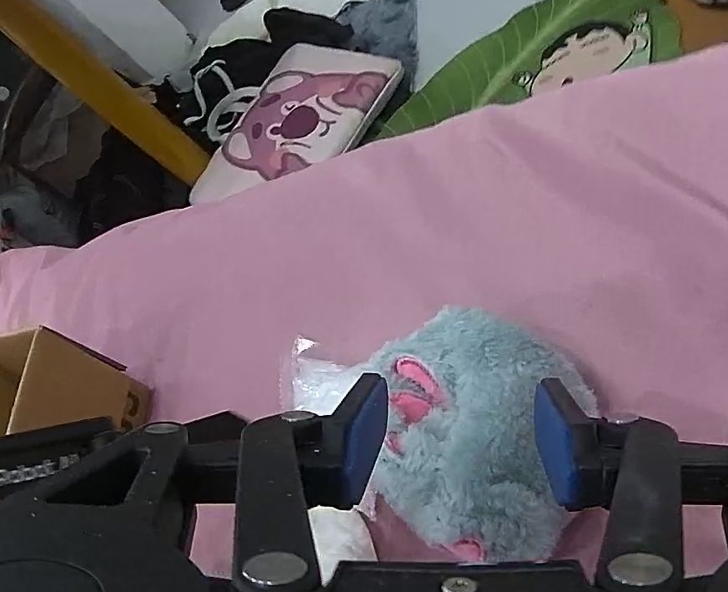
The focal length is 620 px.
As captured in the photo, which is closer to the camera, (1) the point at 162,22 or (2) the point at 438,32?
(2) the point at 438,32

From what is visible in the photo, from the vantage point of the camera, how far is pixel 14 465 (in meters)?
0.118

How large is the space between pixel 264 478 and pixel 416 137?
29.0cm

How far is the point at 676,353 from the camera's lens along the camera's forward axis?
21.2 centimetres

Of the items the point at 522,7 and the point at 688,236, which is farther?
the point at 522,7

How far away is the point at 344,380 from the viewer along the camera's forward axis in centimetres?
28.6

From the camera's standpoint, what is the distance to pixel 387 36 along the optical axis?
1.175 m

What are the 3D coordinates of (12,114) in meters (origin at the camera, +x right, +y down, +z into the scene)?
(-0.776, -0.364, 1.154)

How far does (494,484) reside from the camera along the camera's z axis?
0.185 metres

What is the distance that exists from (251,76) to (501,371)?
1154 mm

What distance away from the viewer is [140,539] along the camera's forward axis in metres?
0.063

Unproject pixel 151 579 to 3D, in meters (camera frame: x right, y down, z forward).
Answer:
(-0.023, 0.029, 0.057)

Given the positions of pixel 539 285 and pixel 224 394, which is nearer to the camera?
pixel 539 285

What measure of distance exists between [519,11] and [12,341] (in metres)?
0.996

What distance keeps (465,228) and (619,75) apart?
11.0 cm

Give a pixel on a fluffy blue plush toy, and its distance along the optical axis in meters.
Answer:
[484,431], 0.190 meters

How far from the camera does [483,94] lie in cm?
97.5

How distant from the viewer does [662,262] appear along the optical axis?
22.7 cm
